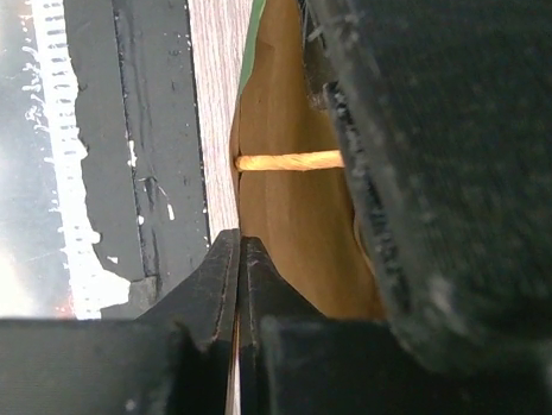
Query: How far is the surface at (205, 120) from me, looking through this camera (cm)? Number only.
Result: 38.0
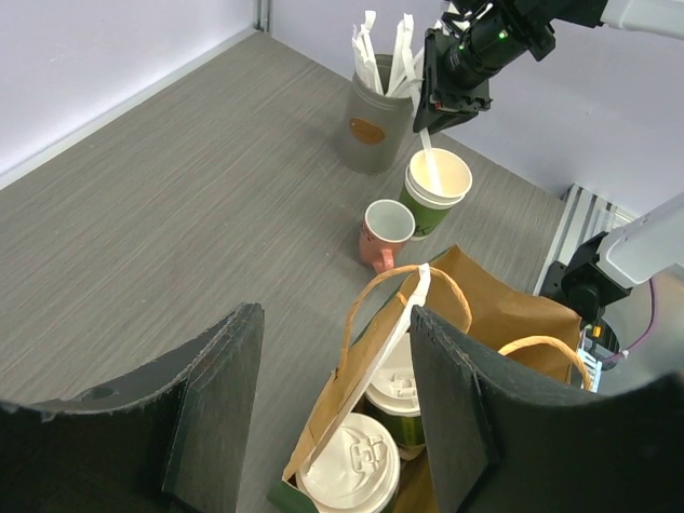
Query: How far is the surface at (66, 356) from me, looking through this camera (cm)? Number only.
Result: 47.8
